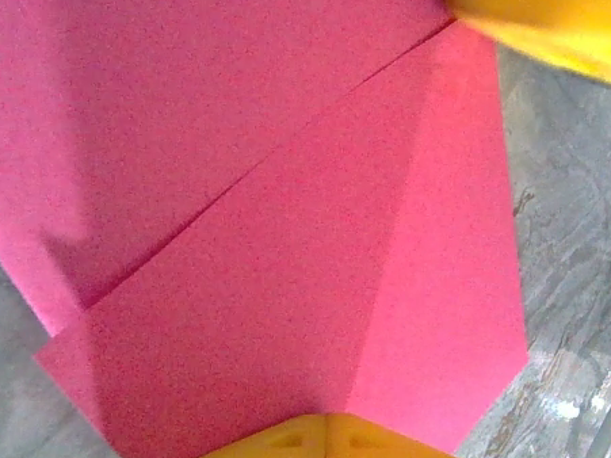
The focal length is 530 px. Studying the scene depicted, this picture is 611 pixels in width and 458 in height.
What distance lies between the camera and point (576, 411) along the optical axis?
19.5 centimetres

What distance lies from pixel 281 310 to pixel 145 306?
0.072ft

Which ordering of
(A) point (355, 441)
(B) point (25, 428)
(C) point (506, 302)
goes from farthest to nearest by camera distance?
(C) point (506, 302) → (A) point (355, 441) → (B) point (25, 428)

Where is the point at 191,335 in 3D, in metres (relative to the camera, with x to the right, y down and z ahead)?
(-0.015, 0.014, 0.070)

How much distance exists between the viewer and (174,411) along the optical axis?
2.77 inches

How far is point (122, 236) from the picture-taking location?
62 mm

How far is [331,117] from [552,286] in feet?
0.347

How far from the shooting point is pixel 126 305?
63 millimetres

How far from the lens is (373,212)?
0.295ft

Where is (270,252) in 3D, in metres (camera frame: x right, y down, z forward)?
(-0.005, 0.003, 0.076)

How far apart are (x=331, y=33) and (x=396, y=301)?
0.161 feet

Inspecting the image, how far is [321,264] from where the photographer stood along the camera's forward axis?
0.084m

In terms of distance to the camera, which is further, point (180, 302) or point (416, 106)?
point (416, 106)

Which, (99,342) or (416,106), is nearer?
(99,342)

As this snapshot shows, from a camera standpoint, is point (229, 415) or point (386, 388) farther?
point (386, 388)

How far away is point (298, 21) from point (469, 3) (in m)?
0.031

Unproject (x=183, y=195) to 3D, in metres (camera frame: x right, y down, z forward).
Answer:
(-0.015, -0.004, 0.066)

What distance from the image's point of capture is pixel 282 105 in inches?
2.89

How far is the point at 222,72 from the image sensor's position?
0.219 ft

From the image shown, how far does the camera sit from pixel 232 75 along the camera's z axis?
68 millimetres

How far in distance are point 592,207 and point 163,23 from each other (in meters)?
0.147

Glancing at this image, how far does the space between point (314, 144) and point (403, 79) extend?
0.071ft

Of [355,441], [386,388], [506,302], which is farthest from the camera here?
[506,302]
